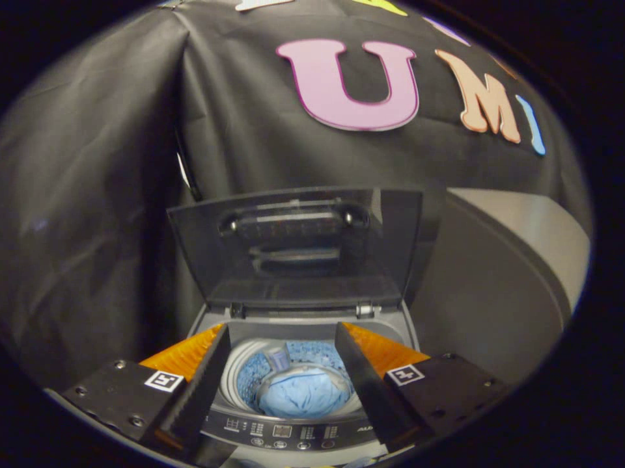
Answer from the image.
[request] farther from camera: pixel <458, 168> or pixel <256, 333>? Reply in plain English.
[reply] Farther: pixel <458, 168>
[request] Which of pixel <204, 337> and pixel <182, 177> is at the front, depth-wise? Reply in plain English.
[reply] Pixel <204, 337> is closer.
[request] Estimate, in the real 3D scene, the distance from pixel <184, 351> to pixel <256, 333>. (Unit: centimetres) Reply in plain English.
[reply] The distance is about 25.4 cm.
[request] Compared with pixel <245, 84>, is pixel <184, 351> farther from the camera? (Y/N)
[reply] N.
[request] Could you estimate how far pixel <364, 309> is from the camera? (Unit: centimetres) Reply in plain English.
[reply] Roughly 31.5 cm from the viewpoint.
